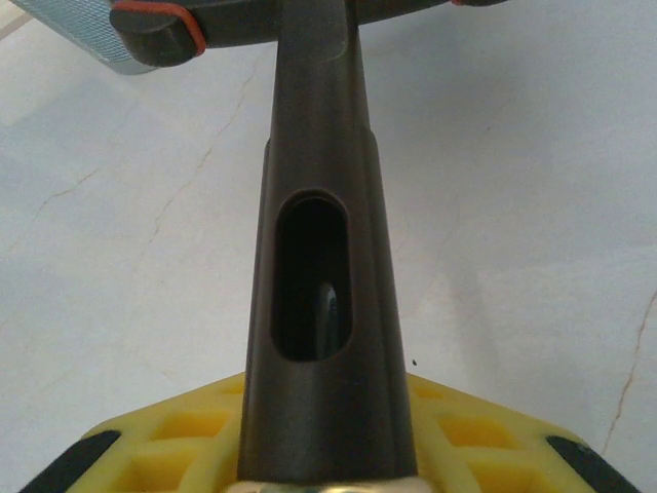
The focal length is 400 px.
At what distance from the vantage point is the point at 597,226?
0.518 ft

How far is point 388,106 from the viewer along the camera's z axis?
0.220 metres

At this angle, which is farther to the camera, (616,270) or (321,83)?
(616,270)

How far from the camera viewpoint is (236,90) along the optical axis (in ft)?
0.930

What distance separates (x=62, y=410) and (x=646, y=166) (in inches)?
13.69

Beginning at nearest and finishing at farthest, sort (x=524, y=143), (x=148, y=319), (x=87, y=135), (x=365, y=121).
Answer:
(x=365, y=121)
(x=524, y=143)
(x=148, y=319)
(x=87, y=135)

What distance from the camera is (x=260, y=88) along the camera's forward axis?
10.73 inches

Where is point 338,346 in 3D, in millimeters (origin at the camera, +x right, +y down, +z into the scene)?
(2, 15, 59)

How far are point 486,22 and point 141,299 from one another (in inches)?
10.24

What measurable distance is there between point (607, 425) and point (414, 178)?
12.6 centimetres

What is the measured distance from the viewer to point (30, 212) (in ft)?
1.193

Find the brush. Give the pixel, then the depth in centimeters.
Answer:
(314, 204), 6.4 centimeters

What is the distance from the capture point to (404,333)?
0.587ft

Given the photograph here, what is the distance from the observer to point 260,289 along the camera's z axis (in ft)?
0.197

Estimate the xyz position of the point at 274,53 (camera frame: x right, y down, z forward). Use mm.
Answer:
(-36, -133, 277)

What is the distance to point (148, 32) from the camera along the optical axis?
10.8 centimetres

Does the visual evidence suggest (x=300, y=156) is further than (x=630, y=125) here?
No

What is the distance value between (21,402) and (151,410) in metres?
0.295
